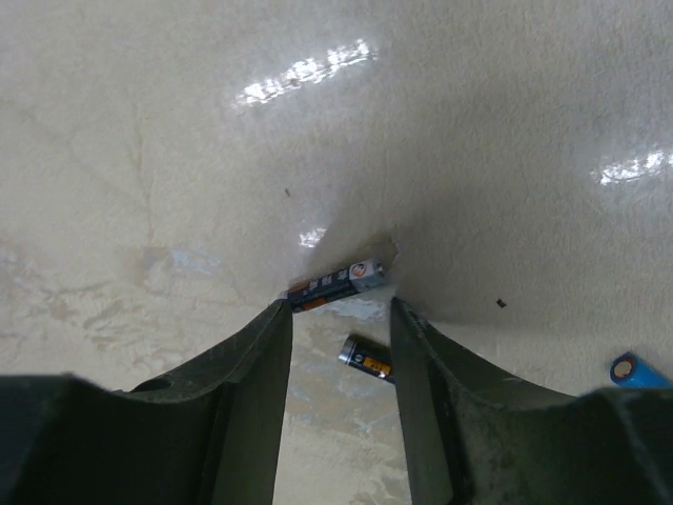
> what depth is the surface at column 573, row 335 at
A: 6.4 cm
B: 4.4 cm
C: 13.4 cm
D: 9.2 cm
C: 13.4 cm
> What's the camera depth reading for the surface at column 251, row 365?
A: 8.6 cm
B: 14.7 cm
A: 8.6 cm
> From this vantage point, how far off is the surface at column 339, row 241?
A: 14.5 cm
B: 30.5 cm
A: 14.5 cm
> The surface at column 628, row 362 or the surface at column 618, row 126: which one is farther away from the camera?
A: the surface at column 628, row 362
B: the surface at column 618, row 126
A: the surface at column 628, row 362
> What's the range from the camera to the surface at column 95, row 97?
A: 44.6 cm
B: 21.2 cm
C: 30.8 cm
D: 14.7 cm
D: 14.7 cm
> Determine the distance from the surface at column 573, row 335 to the surface at column 368, row 283.
A: 13.8 cm
B: 19.5 cm
C: 6.9 cm
D: 9.8 cm
C: 6.9 cm
